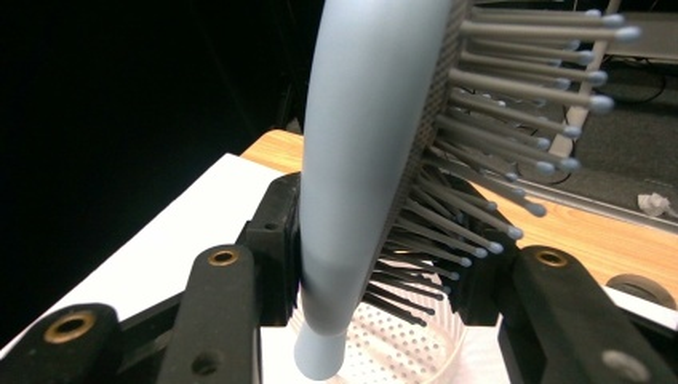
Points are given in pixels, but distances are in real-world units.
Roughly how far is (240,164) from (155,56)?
787 millimetres

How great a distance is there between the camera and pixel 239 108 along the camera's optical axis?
1.461m

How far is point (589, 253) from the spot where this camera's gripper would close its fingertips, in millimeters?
337

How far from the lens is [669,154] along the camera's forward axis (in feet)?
3.906

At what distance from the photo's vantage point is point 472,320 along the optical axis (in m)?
0.085

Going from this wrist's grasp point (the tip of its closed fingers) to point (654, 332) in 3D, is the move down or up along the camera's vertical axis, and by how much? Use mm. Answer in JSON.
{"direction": "down", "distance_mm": 19}

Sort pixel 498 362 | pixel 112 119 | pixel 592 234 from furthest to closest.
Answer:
1. pixel 112 119
2. pixel 592 234
3. pixel 498 362

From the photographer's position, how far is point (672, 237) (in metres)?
0.337

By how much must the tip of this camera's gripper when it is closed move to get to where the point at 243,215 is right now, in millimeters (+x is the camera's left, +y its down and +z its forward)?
(135, 25, 351)

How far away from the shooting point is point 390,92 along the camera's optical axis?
0.051m

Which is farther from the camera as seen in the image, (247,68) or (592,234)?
(247,68)

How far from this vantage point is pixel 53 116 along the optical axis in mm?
898

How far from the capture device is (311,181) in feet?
0.215

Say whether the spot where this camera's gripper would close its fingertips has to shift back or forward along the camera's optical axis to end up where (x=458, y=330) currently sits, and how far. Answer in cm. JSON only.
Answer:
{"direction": "forward", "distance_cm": 18.3}

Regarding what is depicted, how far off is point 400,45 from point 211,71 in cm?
138.7

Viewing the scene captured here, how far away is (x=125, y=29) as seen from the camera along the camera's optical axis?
987mm

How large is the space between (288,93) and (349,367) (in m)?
1.417

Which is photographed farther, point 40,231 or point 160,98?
point 160,98

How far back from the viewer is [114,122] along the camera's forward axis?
40.67 inches

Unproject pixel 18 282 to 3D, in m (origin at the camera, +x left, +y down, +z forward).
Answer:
(0.863, 0.245, 0.932)

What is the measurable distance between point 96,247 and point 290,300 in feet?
4.103

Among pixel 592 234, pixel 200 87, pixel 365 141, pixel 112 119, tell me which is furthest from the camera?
pixel 200 87

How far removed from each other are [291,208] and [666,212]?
4.474 ft

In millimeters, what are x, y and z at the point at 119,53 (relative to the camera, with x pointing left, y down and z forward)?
(630, -397, 992)

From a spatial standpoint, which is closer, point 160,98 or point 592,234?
point 592,234

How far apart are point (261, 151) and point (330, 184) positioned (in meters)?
0.548

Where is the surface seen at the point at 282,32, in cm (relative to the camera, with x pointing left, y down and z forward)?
(20.5, -58.0, 126.5)
